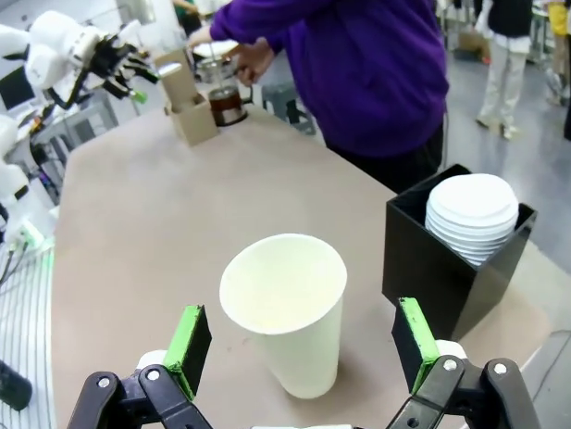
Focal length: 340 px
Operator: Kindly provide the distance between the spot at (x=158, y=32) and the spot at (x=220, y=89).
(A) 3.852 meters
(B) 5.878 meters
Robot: B
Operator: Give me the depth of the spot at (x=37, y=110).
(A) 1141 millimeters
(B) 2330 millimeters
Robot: B
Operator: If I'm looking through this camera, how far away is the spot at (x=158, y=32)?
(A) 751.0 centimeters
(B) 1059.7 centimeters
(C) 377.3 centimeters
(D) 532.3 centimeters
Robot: D
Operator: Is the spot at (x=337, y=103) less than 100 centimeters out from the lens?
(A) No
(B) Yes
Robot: B
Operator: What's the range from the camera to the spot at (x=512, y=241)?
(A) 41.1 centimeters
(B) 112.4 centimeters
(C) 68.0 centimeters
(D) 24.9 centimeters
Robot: D
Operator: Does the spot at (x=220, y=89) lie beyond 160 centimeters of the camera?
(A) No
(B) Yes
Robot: A
